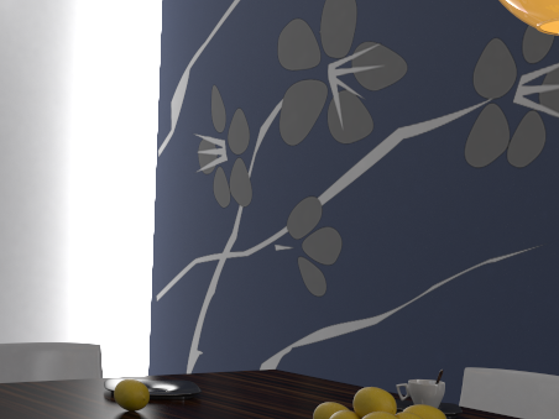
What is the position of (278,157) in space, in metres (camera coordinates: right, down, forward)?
(0.00, -0.23, 4.78)

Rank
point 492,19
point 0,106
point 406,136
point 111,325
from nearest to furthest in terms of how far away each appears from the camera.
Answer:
point 492,19
point 406,136
point 0,106
point 111,325

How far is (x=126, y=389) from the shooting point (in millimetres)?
2361

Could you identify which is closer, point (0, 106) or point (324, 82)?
point (324, 82)

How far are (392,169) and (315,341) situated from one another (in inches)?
31.6

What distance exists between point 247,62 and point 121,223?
127 centimetres

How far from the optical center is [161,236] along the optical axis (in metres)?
5.46

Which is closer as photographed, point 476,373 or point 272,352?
point 476,373

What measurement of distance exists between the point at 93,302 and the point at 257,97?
1496 millimetres

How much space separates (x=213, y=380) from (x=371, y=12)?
6.41 ft

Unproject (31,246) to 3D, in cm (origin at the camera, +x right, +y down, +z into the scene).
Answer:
(-123, 19, 540)

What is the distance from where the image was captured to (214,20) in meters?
5.18

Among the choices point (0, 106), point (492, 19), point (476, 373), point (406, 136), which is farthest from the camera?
point (0, 106)

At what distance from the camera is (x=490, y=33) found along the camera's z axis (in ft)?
12.9

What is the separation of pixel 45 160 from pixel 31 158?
0.08 meters

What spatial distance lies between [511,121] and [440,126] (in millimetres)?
312

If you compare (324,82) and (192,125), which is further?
(192,125)

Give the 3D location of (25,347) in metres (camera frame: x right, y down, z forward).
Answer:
(-0.79, 0.43, 3.40)

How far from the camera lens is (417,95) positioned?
4.18 meters

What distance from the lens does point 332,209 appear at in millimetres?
4515

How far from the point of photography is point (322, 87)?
180 inches

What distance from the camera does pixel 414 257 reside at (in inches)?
164

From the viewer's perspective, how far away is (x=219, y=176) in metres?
5.11
